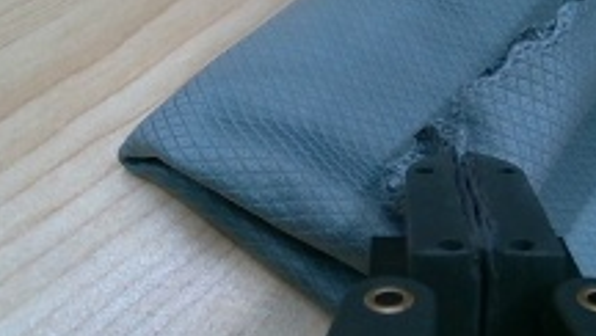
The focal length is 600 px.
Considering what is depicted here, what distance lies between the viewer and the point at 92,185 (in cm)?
14.4

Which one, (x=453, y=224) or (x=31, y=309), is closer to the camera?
(x=453, y=224)

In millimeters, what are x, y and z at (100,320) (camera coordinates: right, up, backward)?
(-38, -31, -127)

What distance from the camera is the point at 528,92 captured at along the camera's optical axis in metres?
0.111

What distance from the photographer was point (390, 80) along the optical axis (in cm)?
14.3

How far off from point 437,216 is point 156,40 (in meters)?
0.109

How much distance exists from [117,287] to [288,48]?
2.60 inches

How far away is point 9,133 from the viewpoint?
5.94 inches

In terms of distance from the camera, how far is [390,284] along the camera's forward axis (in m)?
0.075

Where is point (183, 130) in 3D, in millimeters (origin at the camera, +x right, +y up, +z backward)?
(-21, 7, -121)

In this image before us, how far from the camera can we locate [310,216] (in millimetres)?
108

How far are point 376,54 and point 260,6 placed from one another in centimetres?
4.3

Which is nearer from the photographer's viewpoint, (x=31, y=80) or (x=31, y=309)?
(x=31, y=309)

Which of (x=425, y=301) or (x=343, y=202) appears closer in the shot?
(x=425, y=301)

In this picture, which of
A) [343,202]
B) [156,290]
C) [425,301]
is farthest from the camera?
[156,290]

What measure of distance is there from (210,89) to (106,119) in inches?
1.47

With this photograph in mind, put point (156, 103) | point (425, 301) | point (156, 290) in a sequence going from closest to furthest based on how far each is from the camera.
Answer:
point (425, 301) → point (156, 290) → point (156, 103)

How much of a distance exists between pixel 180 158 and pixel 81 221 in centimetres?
3.5

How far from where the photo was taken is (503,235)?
7.7 centimetres

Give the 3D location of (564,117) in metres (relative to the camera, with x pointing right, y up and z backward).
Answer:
(0.054, 0.010, -0.115)

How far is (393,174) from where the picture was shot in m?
0.113

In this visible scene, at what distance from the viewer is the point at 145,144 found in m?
0.129
